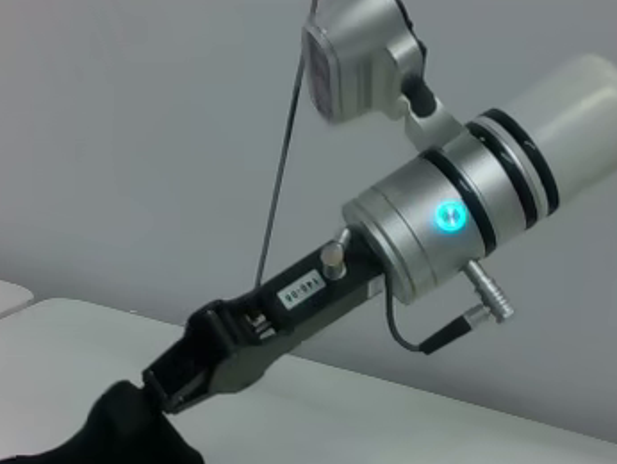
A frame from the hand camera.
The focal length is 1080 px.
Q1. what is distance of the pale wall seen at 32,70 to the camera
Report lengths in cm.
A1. 85.9

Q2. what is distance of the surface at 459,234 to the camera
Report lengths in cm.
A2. 50.9

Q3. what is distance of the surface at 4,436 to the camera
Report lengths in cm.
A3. 57.9

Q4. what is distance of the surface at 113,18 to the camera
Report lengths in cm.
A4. 84.1

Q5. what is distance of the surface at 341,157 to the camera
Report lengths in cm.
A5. 83.3

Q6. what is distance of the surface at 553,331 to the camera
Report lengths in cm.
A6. 82.8

